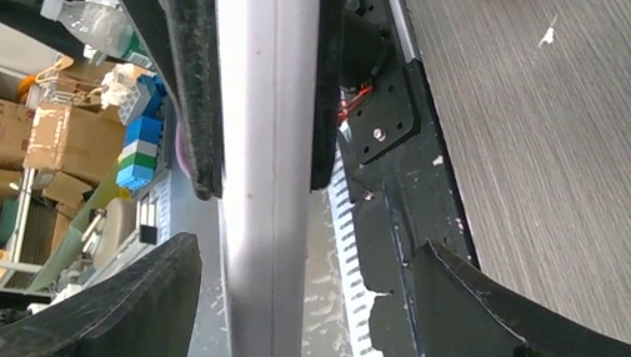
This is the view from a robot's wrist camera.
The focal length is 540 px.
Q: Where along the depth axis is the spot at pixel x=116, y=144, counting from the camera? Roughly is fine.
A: 298 centimeters
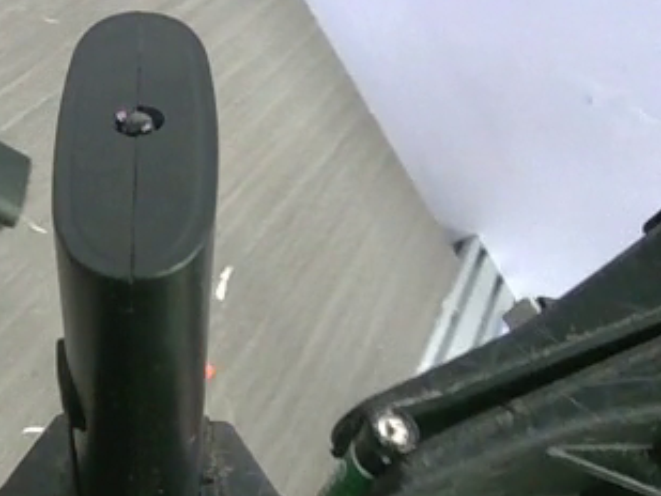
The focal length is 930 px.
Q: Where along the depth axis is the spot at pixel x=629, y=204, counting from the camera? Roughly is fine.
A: 77 centimeters
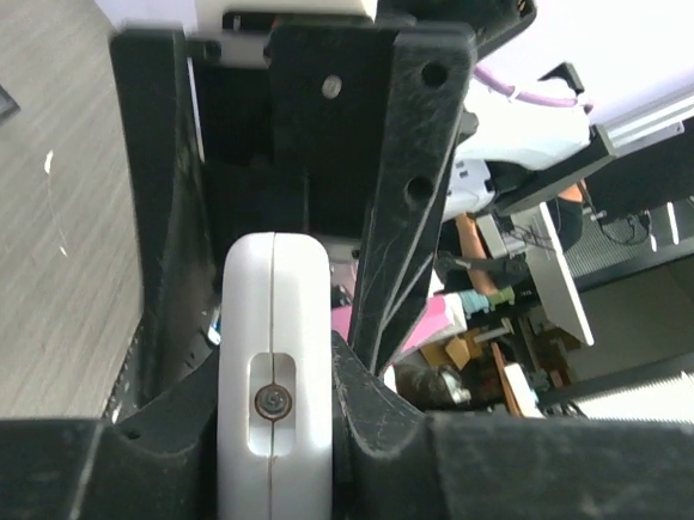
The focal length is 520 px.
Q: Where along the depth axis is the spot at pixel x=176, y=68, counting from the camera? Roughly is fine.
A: 15 centimeters
